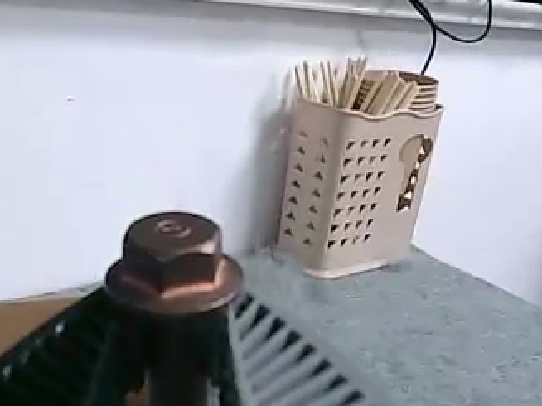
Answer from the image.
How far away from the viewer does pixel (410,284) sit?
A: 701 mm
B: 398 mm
A
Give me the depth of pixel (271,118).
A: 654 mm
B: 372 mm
A
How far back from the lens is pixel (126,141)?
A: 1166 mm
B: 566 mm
B
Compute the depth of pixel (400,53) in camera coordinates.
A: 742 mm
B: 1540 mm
A
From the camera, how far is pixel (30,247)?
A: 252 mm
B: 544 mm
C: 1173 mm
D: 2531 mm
B
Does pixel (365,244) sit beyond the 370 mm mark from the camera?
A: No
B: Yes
B
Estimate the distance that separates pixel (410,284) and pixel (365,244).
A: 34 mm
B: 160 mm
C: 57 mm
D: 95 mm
C
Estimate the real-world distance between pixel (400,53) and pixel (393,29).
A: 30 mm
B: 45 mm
A
